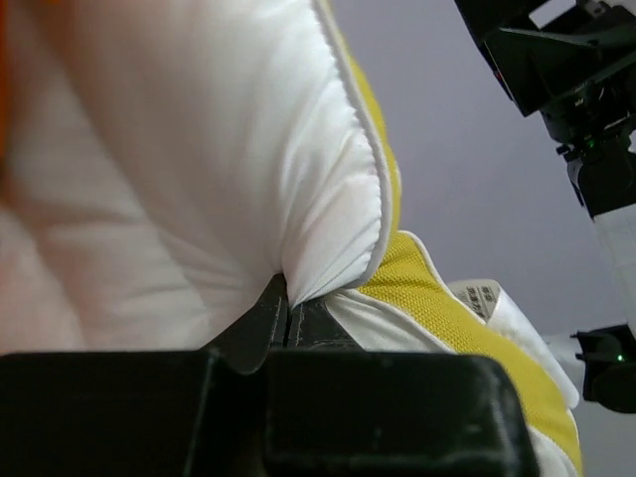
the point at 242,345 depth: 3 in.
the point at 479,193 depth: 30 in.
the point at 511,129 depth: 27 in.
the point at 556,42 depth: 12 in.
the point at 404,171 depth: 31 in.
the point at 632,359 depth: 18 in.
